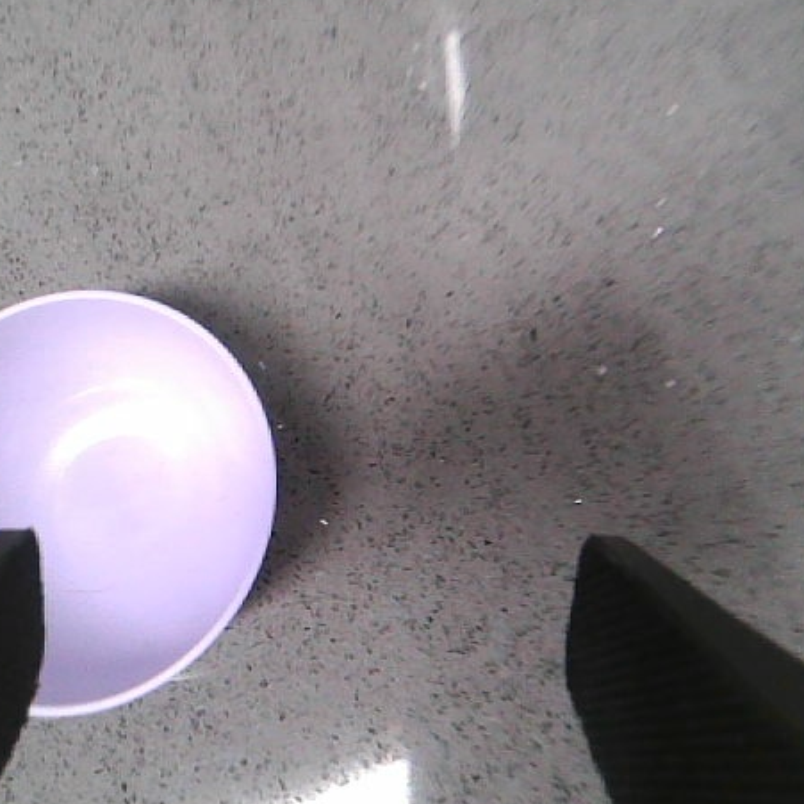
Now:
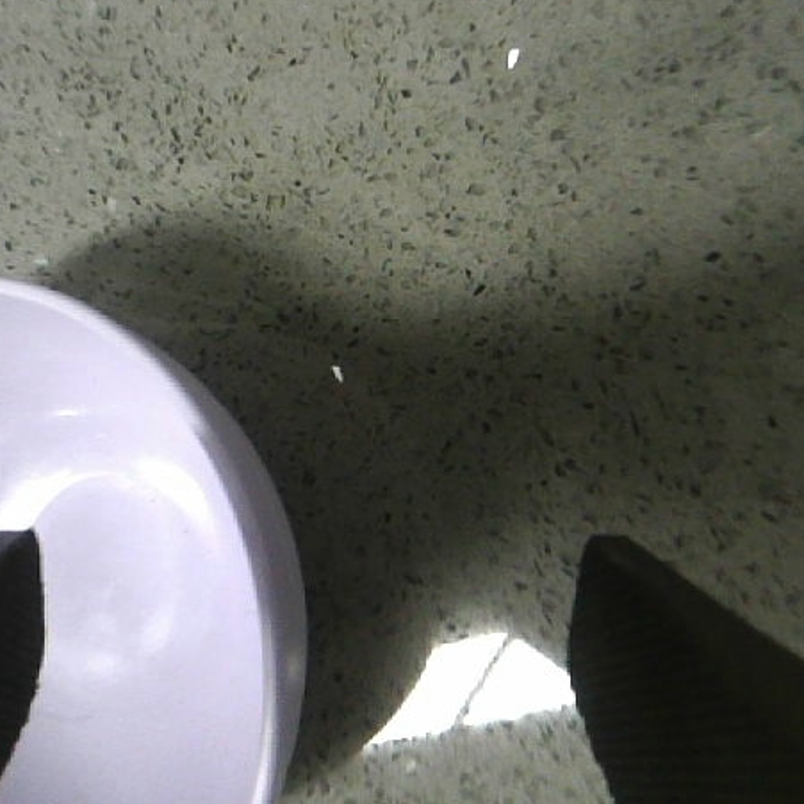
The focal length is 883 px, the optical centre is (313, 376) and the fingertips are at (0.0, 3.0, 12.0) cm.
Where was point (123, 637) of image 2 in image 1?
[134, 530]
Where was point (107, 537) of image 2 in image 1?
[123, 469]
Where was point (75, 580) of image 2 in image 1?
[99, 497]
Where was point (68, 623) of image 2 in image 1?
[95, 527]
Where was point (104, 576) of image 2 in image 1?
[121, 492]
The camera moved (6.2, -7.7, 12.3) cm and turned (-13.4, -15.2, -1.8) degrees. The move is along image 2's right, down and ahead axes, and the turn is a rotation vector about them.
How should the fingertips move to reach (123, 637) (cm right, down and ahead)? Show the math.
Match in image 1: (134, 530)
Lens distortion: small
Corrected for the turn = (134, 530) rotated by (13.4, 15.2, 1.8) degrees = (371, 318)
Parallax in y = 318 - 637 = -319 px
Pixels from centre = 318 - 376 = -58 px
Depth = (focal length · move down - pixels from centre · move ahead) / parallax = (883 · (-7.7) - (-58) · 12.3) / (-319) = (-6799.1 - (-713.4)) / (-319) = -6085.7 / (-319) = 19.1 cm
Right of the camera = (x - centre x) · depth / focal length = (123 - 313) · 19.1 / 883 = -4.1 cm
Down from the camera = (y - centre y) · depth / focal length = (637 - 376) · 19.1 / 883 = 5.6 cm
Offset = (right, down, depth) - fingertips = (-4.1, 5.6, 19.1) - (0.0, 3.0, 12.0) = (-4.1, 2.6, 7.1) cm
Between the fingers? no
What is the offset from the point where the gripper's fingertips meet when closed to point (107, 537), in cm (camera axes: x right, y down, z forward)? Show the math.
Match in image 1: (123, 469)
Lens distortion: small
Corrected for the turn = (123, 469) rotated by (13.4, 15.2, 1.8) degrees = (361, 258)
Parallax in y = 258 - 537 = -279 px
Pixels from centre = 258 - 376 = -118 px
Depth = (focal length · move down - pixels from centre · move ahead) / parallax = (883 · (-7.7) - (-118) · 12.3) / (-279) = (-6799.1 - (-1451.4)) / (-279) = -5347.7 / (-279) = 19.2 cm
Right of the camera = (x - centre x) · depth / focal length = (107 - 313) · 19.2 / 883 = -4.5 cm
Down from the camera = (y - centre y) · depth / focal length = (537 - 376) · 19.2 / 883 = 3.5 cm
Offset = (right, down, depth) - fingertips = (-4.5, 3.5, 19.2) - (0.0, 3.0, 12.0) = (-4.5, 0.5, 7.2) cm
Between the fingers? no
